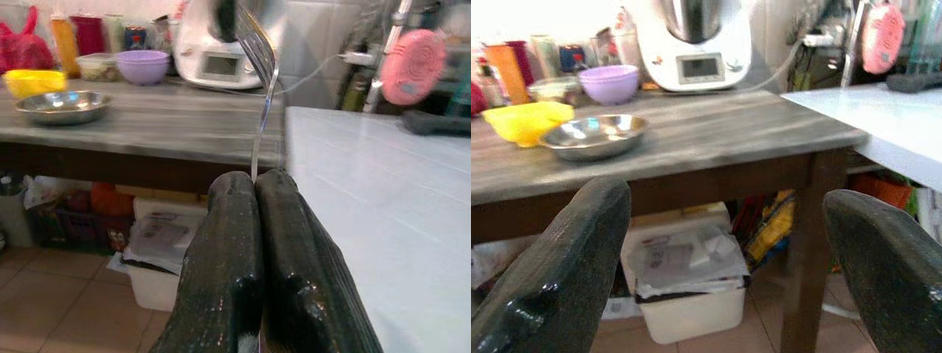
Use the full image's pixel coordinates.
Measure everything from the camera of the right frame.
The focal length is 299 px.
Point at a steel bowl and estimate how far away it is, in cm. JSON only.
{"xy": [592, 136], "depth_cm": 48.7}
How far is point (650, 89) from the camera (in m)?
0.861
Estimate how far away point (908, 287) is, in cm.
6.3
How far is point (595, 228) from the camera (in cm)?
7.0
